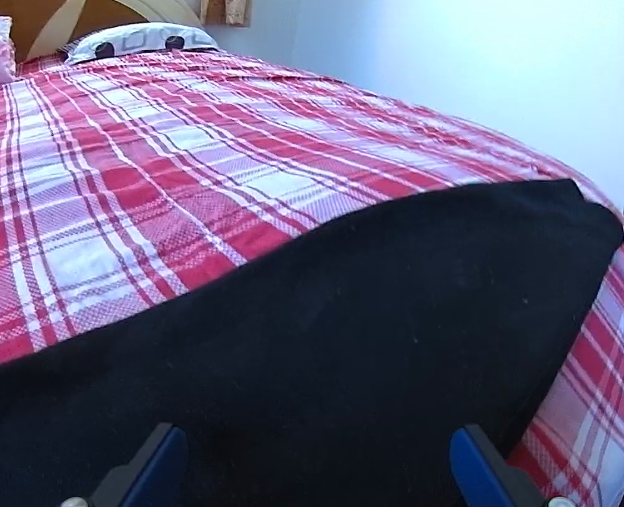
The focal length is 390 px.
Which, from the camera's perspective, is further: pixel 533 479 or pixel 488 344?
pixel 488 344

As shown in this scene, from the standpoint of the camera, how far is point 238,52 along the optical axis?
185.7 cm

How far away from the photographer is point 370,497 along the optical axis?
0.362 ft

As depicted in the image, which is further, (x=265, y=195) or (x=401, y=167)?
(x=401, y=167)

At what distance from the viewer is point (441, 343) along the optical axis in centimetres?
17.6

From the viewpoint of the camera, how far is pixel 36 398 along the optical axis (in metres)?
0.108

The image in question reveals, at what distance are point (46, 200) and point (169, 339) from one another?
0.658ft

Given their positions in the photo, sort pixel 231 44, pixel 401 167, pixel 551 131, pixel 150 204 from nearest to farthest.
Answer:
pixel 150 204
pixel 401 167
pixel 551 131
pixel 231 44

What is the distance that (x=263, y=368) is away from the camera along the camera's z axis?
0.480 feet

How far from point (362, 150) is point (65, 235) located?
29.9 cm

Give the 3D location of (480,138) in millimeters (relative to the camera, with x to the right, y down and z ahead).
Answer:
(315, -232, 661)

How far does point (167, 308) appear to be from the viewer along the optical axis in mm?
163

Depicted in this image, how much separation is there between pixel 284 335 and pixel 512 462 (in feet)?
0.393

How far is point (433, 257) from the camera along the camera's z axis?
0.227m

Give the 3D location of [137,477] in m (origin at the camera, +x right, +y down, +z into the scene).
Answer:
(-0.042, 0.051, 0.072)

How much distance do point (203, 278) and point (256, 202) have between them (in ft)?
0.285

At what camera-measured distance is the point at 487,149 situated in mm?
585

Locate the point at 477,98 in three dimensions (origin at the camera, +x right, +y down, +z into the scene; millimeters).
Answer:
(728, -733, 1525)

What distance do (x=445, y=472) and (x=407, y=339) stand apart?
6.6 centimetres

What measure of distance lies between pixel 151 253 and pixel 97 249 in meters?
0.037

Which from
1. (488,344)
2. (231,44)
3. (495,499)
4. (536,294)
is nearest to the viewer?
(495,499)

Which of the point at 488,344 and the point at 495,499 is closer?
the point at 495,499

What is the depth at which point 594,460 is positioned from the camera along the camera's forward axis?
0.141 meters
